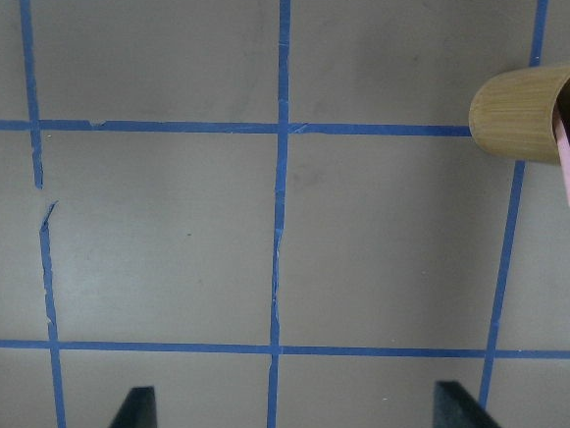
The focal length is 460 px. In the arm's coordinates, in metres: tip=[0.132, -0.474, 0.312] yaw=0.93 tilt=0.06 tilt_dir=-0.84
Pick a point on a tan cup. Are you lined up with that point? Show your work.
Tan cup: pixel (512, 106)
Going straight down, the gripper lands at: (274, 231)
Error right in the picture ≈ 0.192 m
Error up in the picture ≈ 0.113 m
Picture right, in the arm's axes = (cos(yaw), sin(yaw)) = (cos(0.93), sin(0.93)) = (0.598, 0.802)
Picture up, in the arm's axes = (-sin(yaw), cos(yaw)) = (-0.802, 0.598)
Move = error right × picture right + error up × picture up = 0.192 × (0.598, 0.802) + 0.113 × (-0.802, 0.598) = (0.024, 0.222) m
Target = tip + move = (0.132, -0.474) + (0.024, 0.222) = (0.156, -0.252) m
Distance to move = √(0.024² + 0.222²) = 0.223 m
Lined up (within 0.02 m)? 0.223 ≥ 0.02, so no
